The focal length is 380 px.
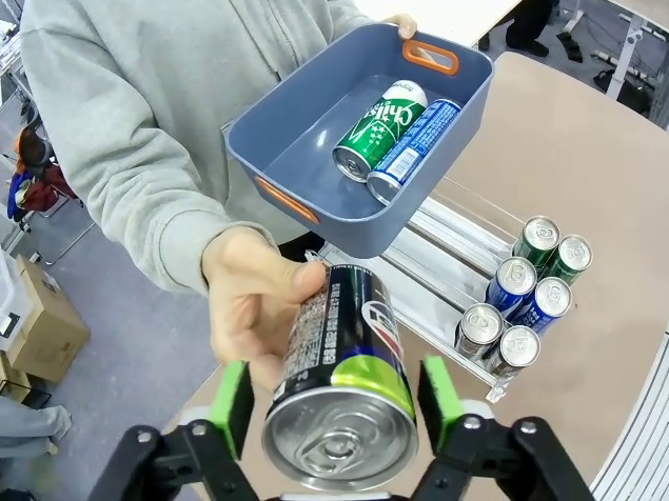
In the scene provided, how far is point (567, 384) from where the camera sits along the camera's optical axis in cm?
48.0

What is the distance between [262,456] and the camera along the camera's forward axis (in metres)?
0.521

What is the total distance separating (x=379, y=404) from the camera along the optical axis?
4.56 inches

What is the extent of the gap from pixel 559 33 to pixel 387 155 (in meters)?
2.881

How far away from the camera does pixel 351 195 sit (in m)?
0.409

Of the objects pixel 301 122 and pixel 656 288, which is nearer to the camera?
pixel 301 122

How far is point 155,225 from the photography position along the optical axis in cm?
33.3

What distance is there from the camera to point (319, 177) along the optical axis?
42.8cm

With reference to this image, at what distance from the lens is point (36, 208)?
1737 millimetres

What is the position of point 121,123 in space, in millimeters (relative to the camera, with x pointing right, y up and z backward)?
(-238, 142, -361)

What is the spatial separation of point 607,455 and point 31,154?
8.544ft

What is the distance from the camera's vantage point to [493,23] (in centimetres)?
89.6

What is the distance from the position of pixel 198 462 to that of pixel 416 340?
509mm

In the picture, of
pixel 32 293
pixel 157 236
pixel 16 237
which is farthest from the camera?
pixel 16 237

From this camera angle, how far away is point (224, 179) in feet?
1.712

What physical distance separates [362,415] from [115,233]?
36.8 centimetres

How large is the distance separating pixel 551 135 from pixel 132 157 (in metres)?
0.765

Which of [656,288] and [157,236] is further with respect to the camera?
[656,288]

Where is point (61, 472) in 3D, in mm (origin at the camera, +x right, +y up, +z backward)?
(-1446, -1168, -1369)

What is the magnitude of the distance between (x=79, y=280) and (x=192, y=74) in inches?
80.76

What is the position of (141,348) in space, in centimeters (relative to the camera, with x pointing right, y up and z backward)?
(-93.2, -47.4, -162.8)

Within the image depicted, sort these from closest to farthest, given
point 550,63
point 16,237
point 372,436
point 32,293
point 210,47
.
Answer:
1. point 372,436
2. point 210,47
3. point 32,293
4. point 550,63
5. point 16,237

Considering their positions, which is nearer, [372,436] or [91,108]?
[372,436]
